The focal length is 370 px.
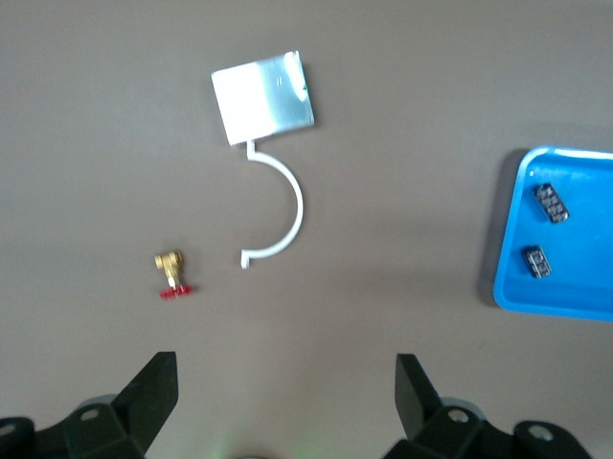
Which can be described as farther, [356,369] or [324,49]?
[356,369]

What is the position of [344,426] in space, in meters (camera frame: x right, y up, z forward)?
(0.063, -0.352, 0.670)

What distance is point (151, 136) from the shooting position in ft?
1.903

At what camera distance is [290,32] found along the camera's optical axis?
55.2 centimetres

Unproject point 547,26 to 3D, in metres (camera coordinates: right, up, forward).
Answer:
(0.354, 0.310, 0.549)

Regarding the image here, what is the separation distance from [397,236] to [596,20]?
1.412ft

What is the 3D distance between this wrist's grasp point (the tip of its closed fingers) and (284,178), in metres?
0.454

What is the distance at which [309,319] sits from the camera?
63.3cm

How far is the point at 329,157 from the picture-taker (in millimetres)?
585

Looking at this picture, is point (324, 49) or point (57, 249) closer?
point (324, 49)

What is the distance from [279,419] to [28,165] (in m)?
0.600

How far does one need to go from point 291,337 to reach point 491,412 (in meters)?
0.388

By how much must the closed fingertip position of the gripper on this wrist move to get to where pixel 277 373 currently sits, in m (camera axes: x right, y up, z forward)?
(-0.046, -0.184, 0.488)

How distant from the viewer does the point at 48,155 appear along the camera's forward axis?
58.5 cm

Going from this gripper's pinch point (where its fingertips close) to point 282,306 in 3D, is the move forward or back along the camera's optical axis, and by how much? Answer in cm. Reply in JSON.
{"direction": "forward", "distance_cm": 46.5}

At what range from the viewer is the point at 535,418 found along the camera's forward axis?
2.180 ft

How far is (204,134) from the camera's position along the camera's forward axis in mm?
580

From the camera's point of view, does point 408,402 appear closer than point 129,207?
Yes

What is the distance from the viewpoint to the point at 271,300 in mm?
628

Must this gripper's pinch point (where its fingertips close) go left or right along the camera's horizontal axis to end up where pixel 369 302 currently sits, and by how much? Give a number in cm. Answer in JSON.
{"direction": "right", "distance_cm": 11.1}

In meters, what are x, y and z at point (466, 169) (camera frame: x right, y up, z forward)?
(0.250, 0.102, 0.588)

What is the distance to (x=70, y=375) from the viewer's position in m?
0.653

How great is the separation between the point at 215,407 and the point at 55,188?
0.461 m

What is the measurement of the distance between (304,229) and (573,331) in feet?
1.632

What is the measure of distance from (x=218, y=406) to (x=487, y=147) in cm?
63.5
